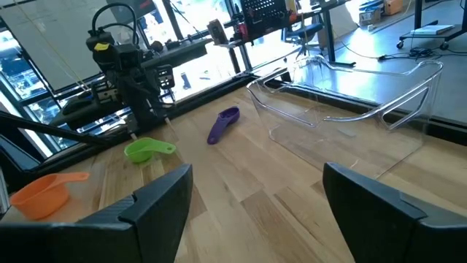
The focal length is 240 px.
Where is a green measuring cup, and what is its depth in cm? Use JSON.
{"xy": [140, 150], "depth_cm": 52.7}
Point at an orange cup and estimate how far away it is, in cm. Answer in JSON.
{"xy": [38, 200], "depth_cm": 45.5}
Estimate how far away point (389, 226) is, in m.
0.067
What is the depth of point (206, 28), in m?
2.946
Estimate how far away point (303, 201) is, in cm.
30.6
